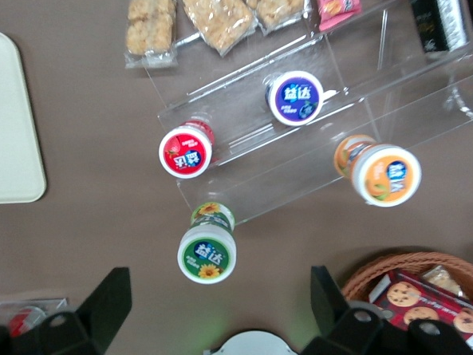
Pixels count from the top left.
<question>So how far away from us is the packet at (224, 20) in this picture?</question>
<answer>Its depth is about 0.409 metres.</answer>
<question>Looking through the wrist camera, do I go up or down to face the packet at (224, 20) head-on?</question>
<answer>The gripper should go up.</answer>
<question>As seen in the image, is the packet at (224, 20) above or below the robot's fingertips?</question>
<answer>In the image, the packet at (224, 20) is above the robot's fingertips.</answer>
